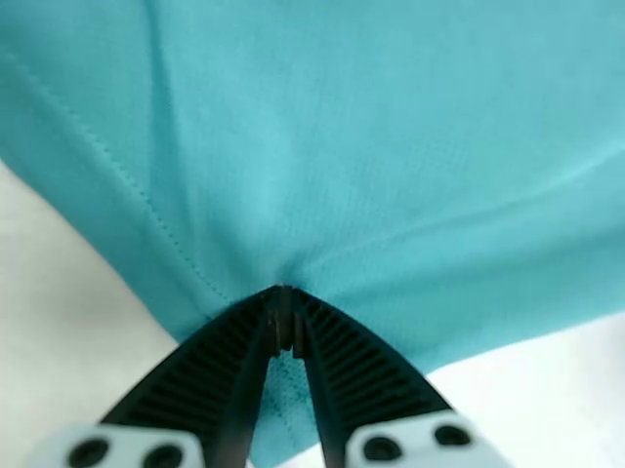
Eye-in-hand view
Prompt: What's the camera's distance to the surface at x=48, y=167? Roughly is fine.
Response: About 12cm

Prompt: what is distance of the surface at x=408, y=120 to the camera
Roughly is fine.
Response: About 12cm

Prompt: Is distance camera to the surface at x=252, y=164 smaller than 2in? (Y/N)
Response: N

